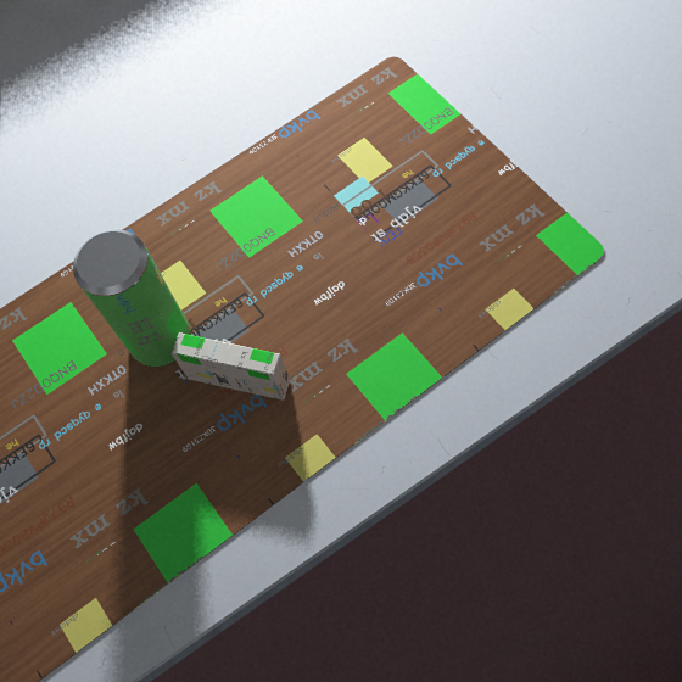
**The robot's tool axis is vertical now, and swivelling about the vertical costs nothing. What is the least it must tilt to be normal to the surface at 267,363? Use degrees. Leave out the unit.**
0

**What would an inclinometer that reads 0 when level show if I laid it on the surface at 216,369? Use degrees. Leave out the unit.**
90

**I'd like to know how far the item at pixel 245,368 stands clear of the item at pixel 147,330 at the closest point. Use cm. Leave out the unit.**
1.0

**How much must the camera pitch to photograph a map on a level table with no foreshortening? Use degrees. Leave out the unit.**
25

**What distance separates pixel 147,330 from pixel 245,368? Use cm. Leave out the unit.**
7.9

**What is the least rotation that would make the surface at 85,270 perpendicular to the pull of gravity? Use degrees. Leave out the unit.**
1

